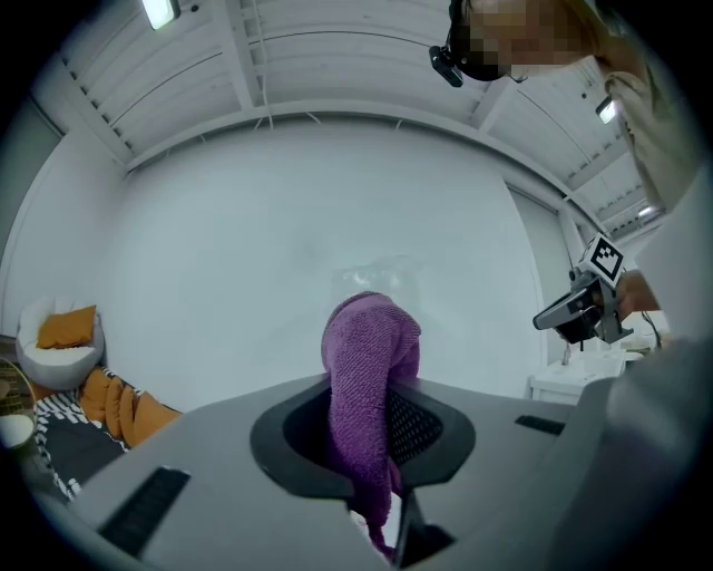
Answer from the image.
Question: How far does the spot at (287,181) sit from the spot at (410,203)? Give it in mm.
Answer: 687

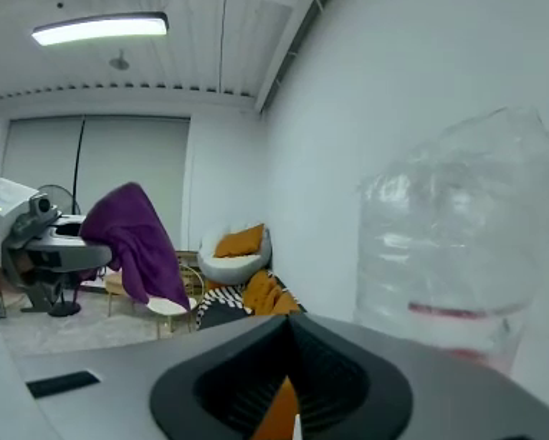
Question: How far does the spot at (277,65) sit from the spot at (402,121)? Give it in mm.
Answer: 1621

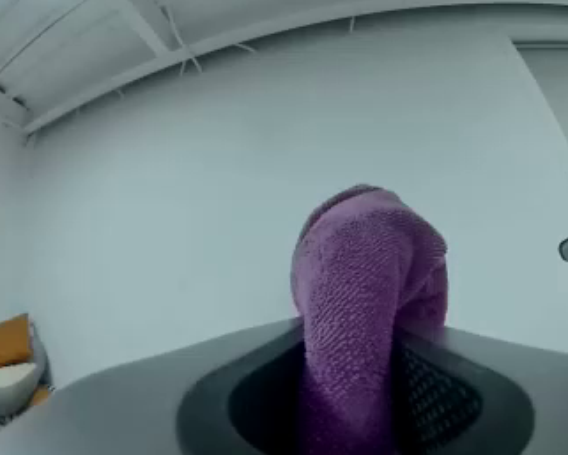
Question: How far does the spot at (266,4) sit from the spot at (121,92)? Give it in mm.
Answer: 1117

